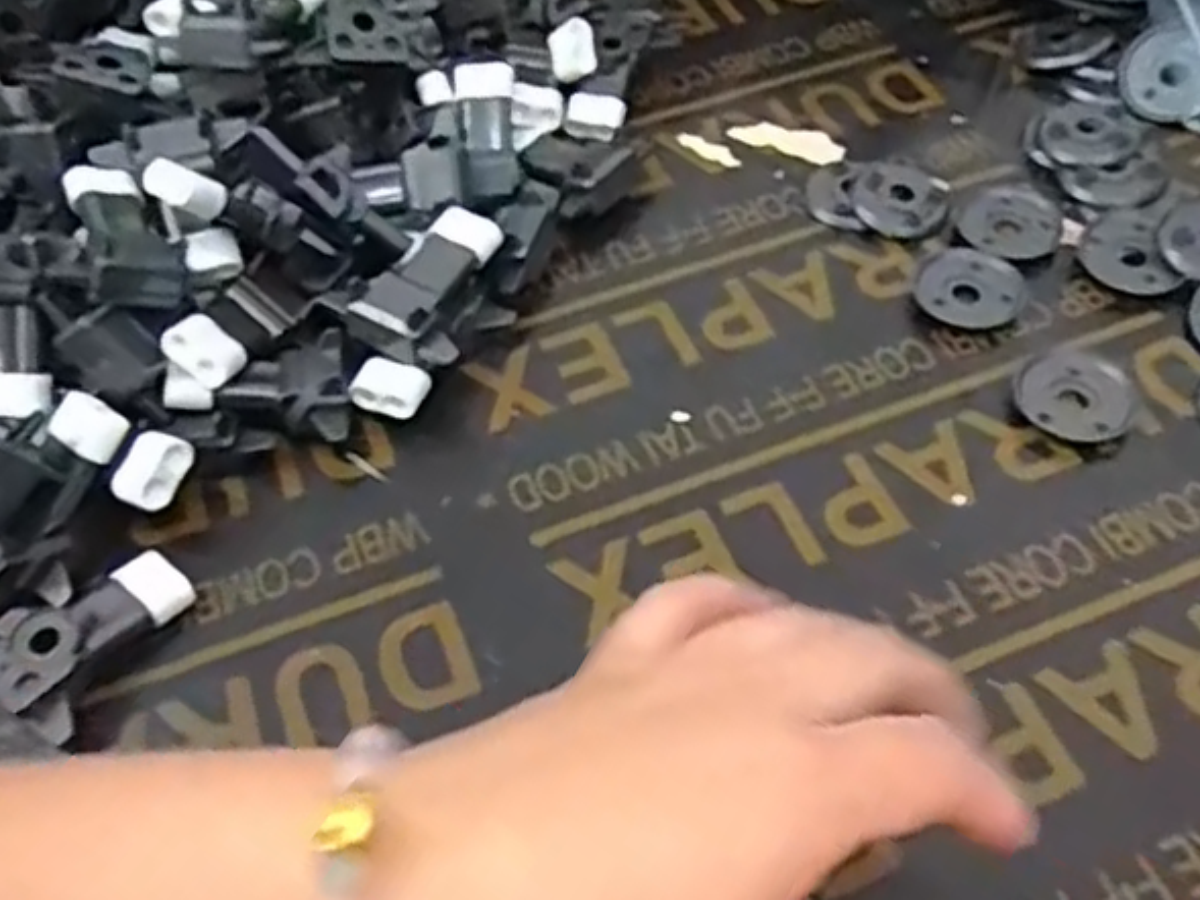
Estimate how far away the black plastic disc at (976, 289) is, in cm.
46.3
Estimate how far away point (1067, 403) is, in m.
0.423
